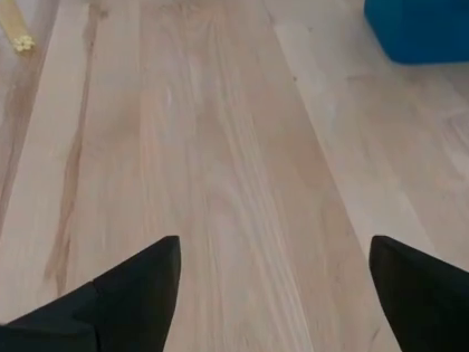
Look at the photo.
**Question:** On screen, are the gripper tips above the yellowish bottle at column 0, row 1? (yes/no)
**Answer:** No.

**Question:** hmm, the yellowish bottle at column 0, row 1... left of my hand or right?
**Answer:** Looks like left.

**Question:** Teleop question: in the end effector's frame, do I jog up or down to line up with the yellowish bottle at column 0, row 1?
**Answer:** It's up.

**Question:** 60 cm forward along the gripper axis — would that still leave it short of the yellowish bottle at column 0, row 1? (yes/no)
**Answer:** No

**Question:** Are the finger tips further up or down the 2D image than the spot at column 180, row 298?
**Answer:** The finger tips are further up in the 2D image.

